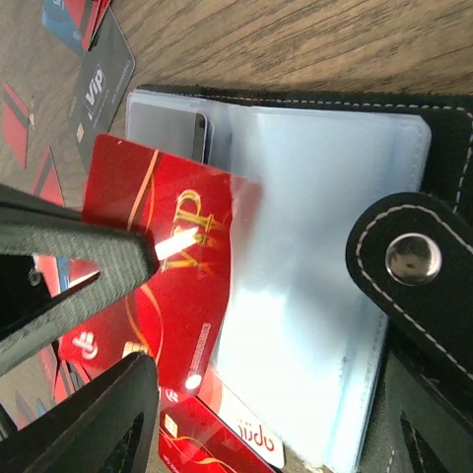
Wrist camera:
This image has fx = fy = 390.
Operator: If the image were rotated 90 degrees counterclockwise, would the black card at pixel column 107, row 64 be below or above the red VIP card at pixel column 14, row 108? Format: JSON
Robot: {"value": "above"}
Operator: Which half of the photo would a careless crop have to discard to lose the red VIP card at pixel column 14, row 108, right or left? Format: JSON
Robot: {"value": "left"}
Operator: Does the black card at pixel column 107, row 64 fail to be farther from the lens than the red VIP card at pixel column 14, row 108? Format: JSON
Robot: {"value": "yes"}
Operator: Where would the black card at pixel column 107, row 64 land, bottom or top, once the image is given a quarter-turn clockwise? Format: JSON
Robot: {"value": "top"}
Operator: If the red VIP card at pixel column 14, row 108 and the black card at pixel column 107, row 64 swapped places, would the red VIP card at pixel column 14, row 108 end up farther from the camera than it is now? Format: JSON
Robot: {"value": "no"}
